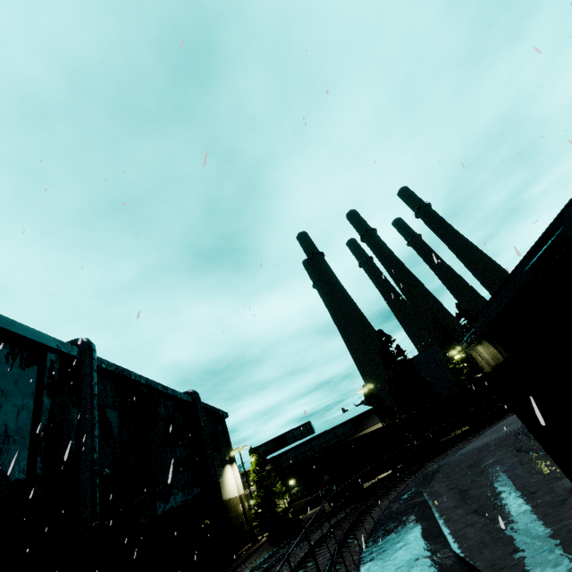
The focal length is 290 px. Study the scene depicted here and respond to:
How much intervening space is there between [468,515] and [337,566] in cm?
508

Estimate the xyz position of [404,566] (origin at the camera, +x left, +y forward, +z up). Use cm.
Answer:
(-339, 820, -803)

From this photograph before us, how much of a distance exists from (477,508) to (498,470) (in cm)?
438

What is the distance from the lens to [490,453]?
16.5m

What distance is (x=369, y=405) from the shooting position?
58.0 metres

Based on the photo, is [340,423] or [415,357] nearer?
[340,423]

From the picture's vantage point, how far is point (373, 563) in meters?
9.55

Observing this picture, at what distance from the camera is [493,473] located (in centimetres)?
1221

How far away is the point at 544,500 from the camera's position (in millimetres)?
7484

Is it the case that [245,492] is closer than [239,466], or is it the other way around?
[245,492]

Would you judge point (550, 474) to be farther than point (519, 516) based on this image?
Yes

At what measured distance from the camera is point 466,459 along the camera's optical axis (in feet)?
60.0

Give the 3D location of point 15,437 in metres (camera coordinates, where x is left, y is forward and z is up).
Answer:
(13.57, 14.36, -7.61)

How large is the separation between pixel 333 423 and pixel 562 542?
4469 cm

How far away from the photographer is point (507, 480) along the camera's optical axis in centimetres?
1046

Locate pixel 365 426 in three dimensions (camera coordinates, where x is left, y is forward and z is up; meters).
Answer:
(-11.59, 41.91, -20.63)

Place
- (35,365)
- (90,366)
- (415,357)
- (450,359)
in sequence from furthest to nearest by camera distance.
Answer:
(415,357) → (450,359) → (90,366) → (35,365)

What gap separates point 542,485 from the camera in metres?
8.46

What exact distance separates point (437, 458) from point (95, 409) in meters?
28.0

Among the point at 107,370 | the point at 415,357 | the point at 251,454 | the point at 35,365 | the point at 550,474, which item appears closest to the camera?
the point at 550,474

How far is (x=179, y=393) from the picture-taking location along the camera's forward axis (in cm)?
3136

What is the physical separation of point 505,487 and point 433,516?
3.83m

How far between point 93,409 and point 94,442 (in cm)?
191
